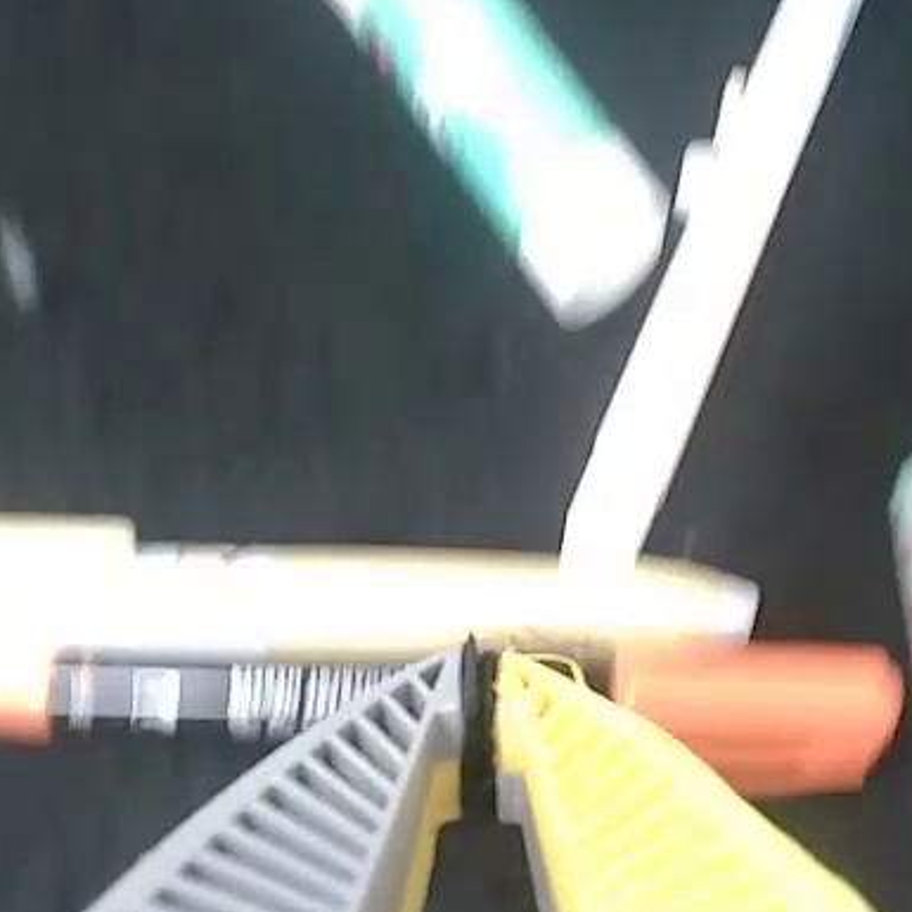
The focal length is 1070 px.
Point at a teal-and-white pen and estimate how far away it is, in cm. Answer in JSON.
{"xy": [491, 98], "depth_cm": 17.6}
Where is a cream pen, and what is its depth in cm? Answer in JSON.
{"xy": [278, 593], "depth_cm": 14.7}
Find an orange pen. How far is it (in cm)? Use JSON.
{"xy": [749, 699], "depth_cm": 14.7}
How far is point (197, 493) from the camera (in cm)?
16.1
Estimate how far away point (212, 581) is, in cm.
14.8
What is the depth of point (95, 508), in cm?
15.8
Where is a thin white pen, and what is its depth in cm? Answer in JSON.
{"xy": [714, 261], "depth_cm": 17.8}
